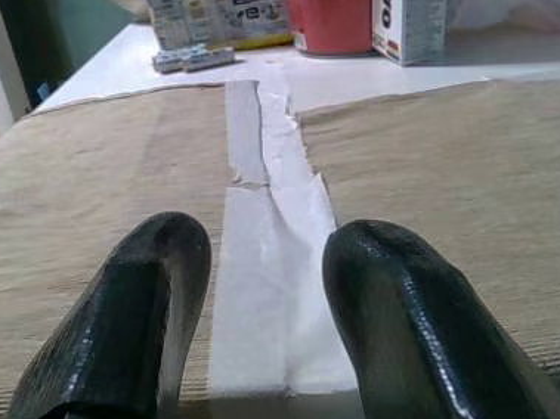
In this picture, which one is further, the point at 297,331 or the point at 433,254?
the point at 297,331

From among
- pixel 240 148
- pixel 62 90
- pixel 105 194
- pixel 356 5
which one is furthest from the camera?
pixel 62 90

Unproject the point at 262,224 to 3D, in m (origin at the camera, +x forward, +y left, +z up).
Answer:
(0.249, 0.008, -0.007)

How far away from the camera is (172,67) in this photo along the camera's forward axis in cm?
51.6

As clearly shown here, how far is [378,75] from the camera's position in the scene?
41.4cm

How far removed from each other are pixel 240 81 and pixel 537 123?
221 millimetres

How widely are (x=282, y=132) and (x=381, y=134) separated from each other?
0.058 metres

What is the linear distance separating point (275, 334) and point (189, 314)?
0.305 feet

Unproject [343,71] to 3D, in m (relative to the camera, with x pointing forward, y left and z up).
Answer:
(0.439, -0.045, 0.100)

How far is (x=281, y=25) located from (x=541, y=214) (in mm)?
361

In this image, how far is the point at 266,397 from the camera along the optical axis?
0.553ft

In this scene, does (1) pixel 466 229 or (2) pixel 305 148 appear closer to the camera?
(1) pixel 466 229

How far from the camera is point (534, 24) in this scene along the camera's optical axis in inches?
16.98

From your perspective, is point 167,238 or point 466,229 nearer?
point 167,238

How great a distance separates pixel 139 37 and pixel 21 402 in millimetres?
677

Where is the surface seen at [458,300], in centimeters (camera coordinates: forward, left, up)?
(7.3, -2.1, -1.1)

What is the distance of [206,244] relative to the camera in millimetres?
107

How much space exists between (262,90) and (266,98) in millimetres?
18

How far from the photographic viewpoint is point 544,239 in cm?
21.3

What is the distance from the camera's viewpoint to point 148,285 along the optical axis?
0.246 feet

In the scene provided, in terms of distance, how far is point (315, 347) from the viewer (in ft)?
0.587

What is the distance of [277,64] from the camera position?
0.486 metres

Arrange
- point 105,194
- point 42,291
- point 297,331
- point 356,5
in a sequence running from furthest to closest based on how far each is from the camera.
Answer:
point 356,5
point 105,194
point 42,291
point 297,331
